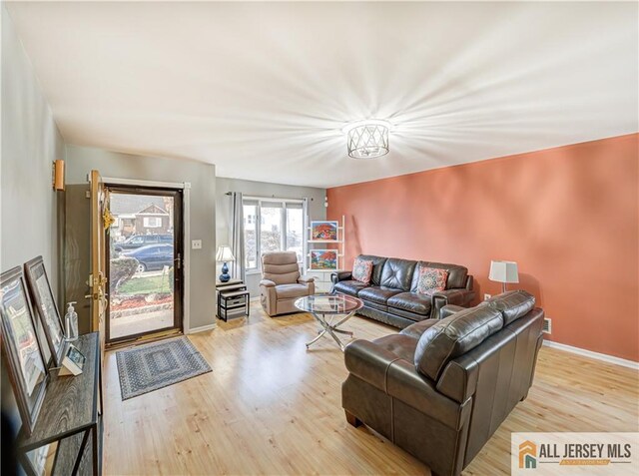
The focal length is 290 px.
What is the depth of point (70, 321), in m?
1.978
